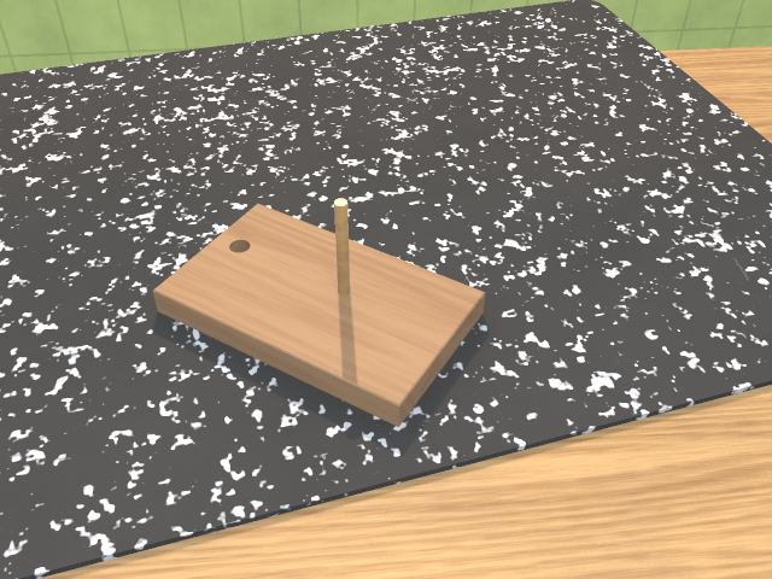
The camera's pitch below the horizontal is 42°.
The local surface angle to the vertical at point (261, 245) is 90°.
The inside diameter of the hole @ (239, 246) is 0.8 centimeters.
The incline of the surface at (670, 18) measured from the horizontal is 90°.
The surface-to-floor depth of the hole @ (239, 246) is 0.6 centimeters.
